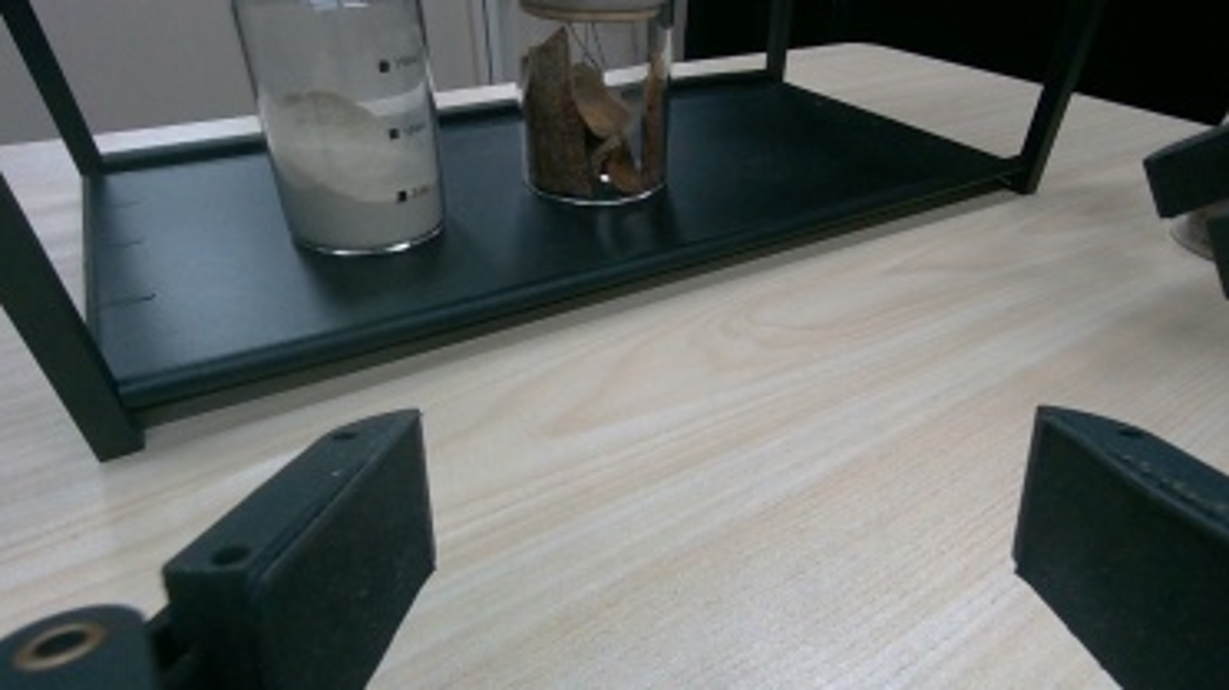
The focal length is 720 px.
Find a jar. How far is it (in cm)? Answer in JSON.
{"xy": [596, 34], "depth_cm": 26.4}
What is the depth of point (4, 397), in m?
0.20
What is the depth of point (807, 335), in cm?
24.3
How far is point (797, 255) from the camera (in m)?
0.29
